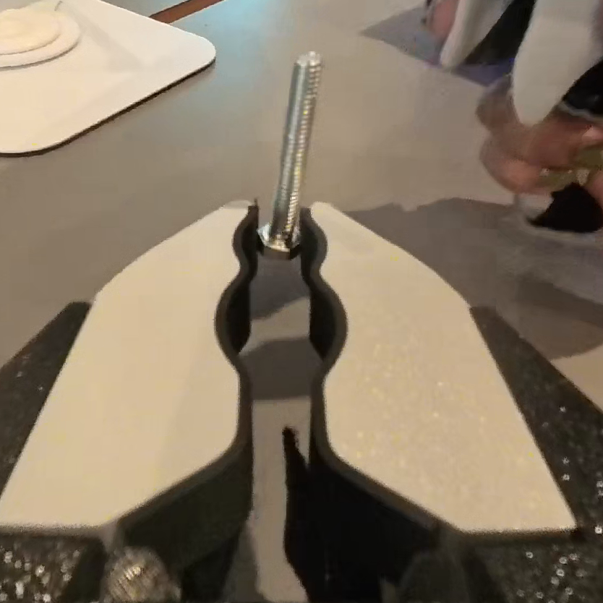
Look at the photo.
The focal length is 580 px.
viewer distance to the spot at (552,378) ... 0.085 m
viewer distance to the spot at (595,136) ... 0.177 m
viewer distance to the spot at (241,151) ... 0.293 m
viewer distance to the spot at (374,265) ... 0.105 m
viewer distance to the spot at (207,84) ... 0.338 m
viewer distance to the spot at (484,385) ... 0.084 m
